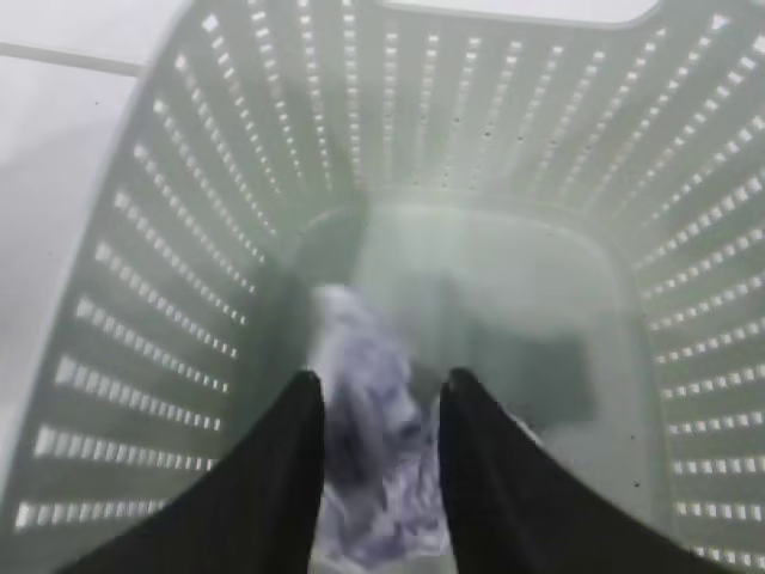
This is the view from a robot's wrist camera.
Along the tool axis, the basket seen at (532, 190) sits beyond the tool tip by 9 cm.
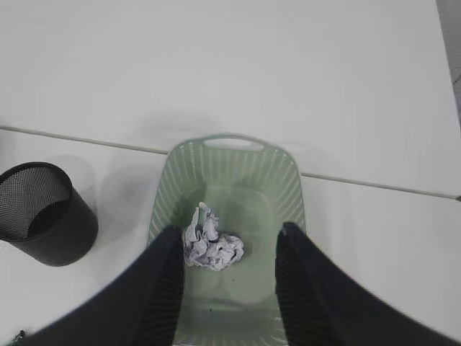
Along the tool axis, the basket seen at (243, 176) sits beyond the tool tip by 30 cm.
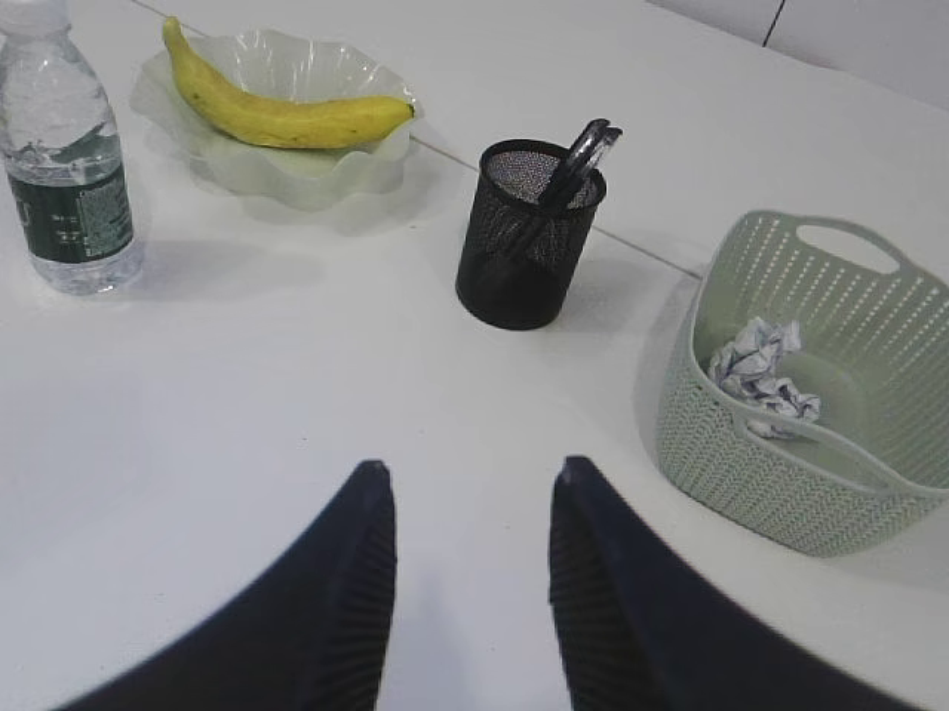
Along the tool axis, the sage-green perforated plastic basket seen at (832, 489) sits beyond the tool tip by 19 cm.
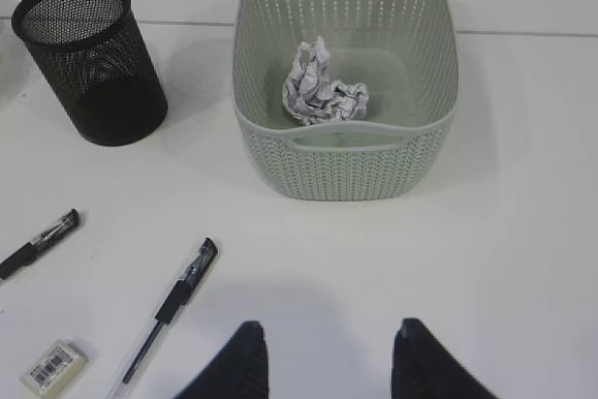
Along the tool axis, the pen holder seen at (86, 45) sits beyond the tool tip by 28 cm.
